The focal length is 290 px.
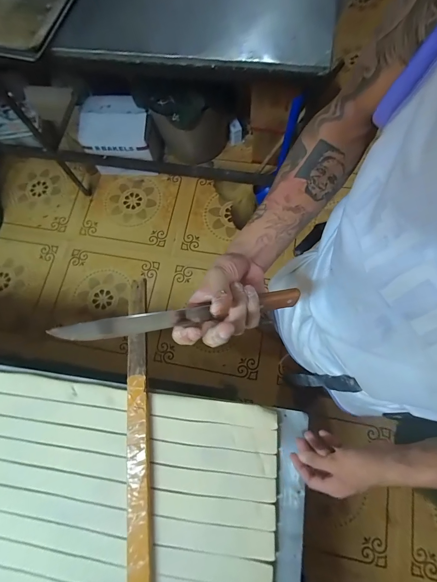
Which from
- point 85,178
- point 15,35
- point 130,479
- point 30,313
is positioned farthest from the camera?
point 85,178

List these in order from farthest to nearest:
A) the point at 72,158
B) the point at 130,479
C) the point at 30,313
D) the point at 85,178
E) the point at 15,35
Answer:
1. the point at 85,178
2. the point at 30,313
3. the point at 72,158
4. the point at 15,35
5. the point at 130,479

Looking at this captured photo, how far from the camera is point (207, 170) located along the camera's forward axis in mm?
1238

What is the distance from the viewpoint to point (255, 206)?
1.451 metres

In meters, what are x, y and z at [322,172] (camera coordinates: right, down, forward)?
(0.135, -0.154, 0.375)

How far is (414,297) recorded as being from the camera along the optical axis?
250mm

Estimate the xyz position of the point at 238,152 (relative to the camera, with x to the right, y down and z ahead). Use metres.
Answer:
(0.113, -0.769, 1.597)

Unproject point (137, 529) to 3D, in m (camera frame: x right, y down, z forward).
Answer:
(-0.134, 0.395, 0.476)

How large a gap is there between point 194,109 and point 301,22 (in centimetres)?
53.8

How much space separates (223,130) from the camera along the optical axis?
5.162 ft

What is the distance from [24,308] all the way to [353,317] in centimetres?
156.5

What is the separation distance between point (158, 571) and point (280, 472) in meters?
0.253

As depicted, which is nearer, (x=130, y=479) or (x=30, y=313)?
(x=130, y=479)

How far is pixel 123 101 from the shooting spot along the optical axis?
1407 mm

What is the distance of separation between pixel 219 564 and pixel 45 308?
1.363 meters

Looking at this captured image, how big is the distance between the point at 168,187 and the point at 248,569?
154.3 cm

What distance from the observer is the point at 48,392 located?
575mm

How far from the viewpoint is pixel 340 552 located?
1.100 metres

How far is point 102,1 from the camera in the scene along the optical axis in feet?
2.967

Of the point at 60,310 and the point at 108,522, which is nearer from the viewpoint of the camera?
the point at 108,522

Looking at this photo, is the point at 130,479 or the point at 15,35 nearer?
the point at 130,479

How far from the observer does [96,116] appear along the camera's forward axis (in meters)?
1.385

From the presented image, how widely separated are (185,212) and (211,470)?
1.285 meters
